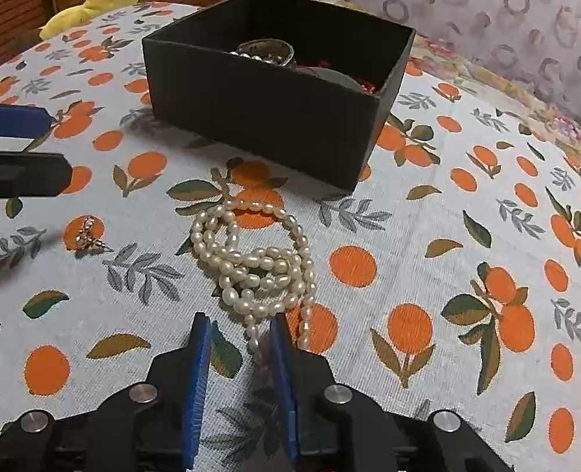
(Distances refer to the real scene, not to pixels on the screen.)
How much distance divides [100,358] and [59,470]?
0.214ft

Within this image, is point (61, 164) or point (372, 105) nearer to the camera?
point (61, 164)

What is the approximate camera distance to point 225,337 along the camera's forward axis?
127mm

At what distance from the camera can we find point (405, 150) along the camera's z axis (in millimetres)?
210

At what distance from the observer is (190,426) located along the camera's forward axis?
7.0cm

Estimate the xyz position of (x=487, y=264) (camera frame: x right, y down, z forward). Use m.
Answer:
(0.101, 0.014, 0.163)

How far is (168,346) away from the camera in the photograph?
0.122 m

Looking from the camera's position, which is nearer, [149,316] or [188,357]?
[188,357]

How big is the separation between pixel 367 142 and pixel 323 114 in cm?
2.3

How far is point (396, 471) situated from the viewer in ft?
0.184

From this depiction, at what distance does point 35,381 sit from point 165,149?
5.44 inches

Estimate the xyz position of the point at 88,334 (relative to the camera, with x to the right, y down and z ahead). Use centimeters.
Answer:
(-7.7, 3.9, 11.9)

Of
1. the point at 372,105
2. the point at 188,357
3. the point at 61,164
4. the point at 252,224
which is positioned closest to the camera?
the point at 188,357

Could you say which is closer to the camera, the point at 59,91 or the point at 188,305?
the point at 188,305

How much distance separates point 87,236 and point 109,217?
0.015 meters

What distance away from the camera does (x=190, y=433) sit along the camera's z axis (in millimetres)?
68

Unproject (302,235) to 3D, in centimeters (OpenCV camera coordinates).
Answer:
(0.5, 0.0, 15.7)

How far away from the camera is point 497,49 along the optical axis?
150.8 centimetres

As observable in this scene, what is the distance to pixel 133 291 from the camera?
0.133 meters

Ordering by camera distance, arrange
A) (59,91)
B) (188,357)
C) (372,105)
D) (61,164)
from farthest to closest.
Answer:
1. (59,91)
2. (372,105)
3. (61,164)
4. (188,357)

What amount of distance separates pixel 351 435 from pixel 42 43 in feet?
1.464

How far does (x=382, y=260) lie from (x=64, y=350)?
5.46 inches

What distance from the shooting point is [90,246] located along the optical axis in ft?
0.470
